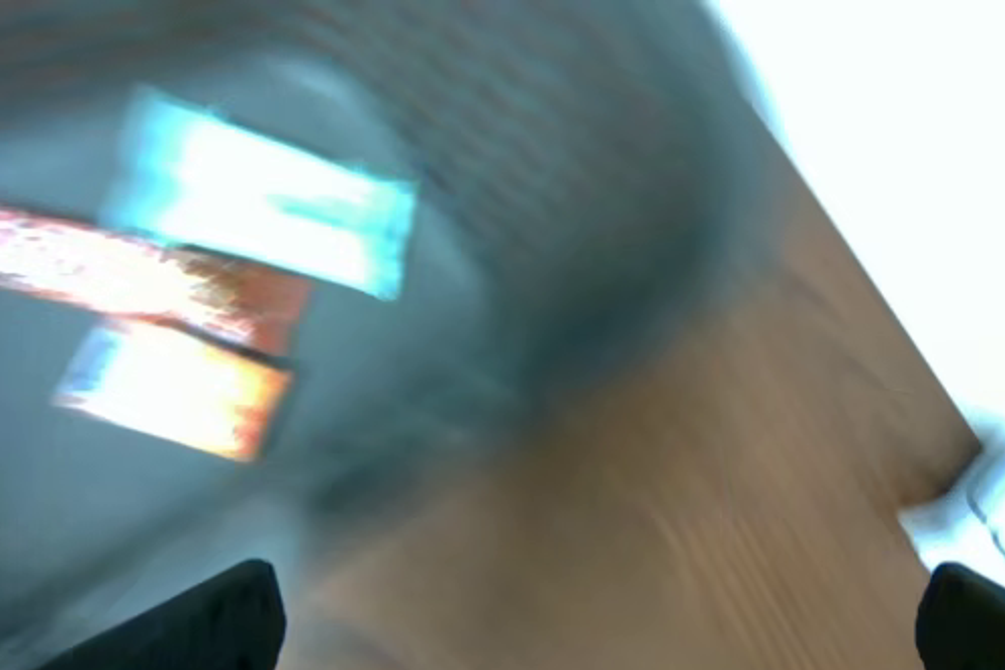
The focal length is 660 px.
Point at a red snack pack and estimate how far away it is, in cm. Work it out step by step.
Location: (85, 266)
Edge pixels: (109, 314), (128, 235)
Apparent size = √((128 − 109)² + (314 − 235)²) = 81 px
Real size ≈ 4.4 cm
Depth = focal length × real size / apparent size = 660 × 4.4 / 81 = 35.9 cm
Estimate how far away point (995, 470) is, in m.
0.58
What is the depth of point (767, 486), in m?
0.55
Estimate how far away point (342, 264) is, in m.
0.41
